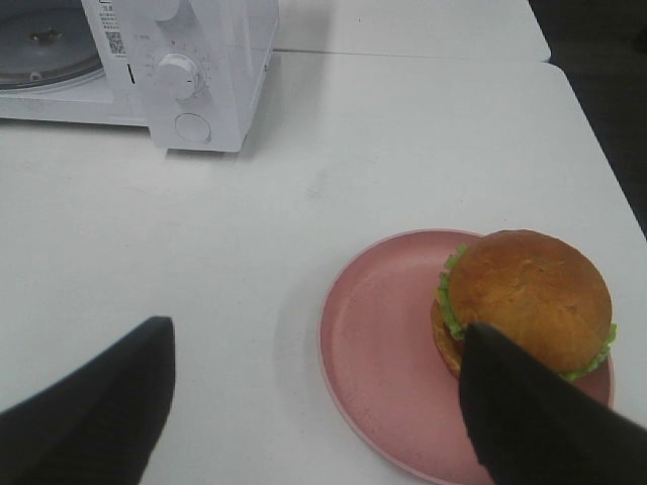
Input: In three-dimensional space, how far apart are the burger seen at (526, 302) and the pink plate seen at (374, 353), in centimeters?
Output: I get 13 centimeters.
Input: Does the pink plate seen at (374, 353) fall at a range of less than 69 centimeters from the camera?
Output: yes
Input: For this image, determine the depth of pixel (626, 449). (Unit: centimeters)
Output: About 7 centimeters from the camera.
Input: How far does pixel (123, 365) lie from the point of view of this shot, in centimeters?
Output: Approximately 9 centimeters.
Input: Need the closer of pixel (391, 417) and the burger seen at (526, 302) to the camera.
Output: The burger seen at (526, 302) is the nearer one.
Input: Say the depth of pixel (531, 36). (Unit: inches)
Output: 28 inches or so.
